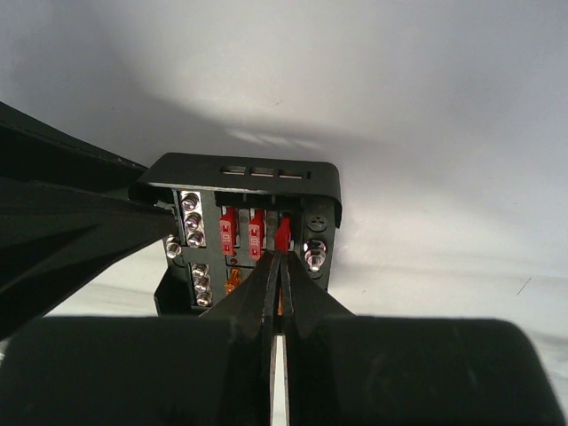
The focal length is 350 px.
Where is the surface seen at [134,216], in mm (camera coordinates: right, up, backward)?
(-61, -1, -140)

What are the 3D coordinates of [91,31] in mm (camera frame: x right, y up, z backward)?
(-80, 76, -142)

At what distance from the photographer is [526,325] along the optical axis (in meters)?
0.20

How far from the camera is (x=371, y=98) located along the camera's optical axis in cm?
14.4

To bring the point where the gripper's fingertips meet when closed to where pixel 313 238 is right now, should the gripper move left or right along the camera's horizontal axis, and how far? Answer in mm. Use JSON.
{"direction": "right", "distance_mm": 18}

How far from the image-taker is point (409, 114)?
14.5cm

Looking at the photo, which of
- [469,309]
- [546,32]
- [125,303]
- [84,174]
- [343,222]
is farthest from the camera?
[125,303]

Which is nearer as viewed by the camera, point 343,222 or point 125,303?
point 343,222

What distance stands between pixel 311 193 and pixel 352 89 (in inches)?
1.86

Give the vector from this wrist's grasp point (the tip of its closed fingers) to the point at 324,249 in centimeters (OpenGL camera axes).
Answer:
(2.4, 0.2, -1.7)

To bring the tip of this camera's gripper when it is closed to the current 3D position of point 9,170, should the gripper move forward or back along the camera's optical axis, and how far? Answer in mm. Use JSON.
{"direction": "back", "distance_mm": 19}

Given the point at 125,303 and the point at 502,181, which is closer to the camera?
the point at 502,181

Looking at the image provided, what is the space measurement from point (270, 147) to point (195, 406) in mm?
140

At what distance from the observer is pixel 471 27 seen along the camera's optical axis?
0.414 ft

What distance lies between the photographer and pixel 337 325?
3.3 cm

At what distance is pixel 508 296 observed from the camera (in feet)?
0.63

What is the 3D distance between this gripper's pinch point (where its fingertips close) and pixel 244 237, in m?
0.02

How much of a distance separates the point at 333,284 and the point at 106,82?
0.15 m

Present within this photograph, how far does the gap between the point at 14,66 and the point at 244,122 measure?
0.346 ft

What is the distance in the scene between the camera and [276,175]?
147mm

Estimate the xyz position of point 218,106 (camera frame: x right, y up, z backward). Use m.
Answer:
(-0.030, 0.048, -0.153)

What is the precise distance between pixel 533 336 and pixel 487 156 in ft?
0.42

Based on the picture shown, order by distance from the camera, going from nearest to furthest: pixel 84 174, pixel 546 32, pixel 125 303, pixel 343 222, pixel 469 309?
pixel 546 32
pixel 84 174
pixel 343 222
pixel 469 309
pixel 125 303

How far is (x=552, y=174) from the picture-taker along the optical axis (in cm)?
15.2

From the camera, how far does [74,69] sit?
0.496ft

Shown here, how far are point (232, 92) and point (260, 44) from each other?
23 mm
